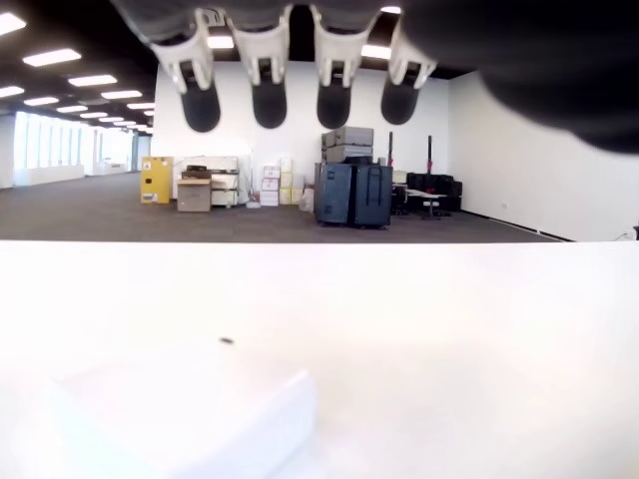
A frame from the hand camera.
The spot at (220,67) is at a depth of 5.52 metres.
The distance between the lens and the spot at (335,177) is 4.75 metres.
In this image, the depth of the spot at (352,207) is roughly 4.88 metres.
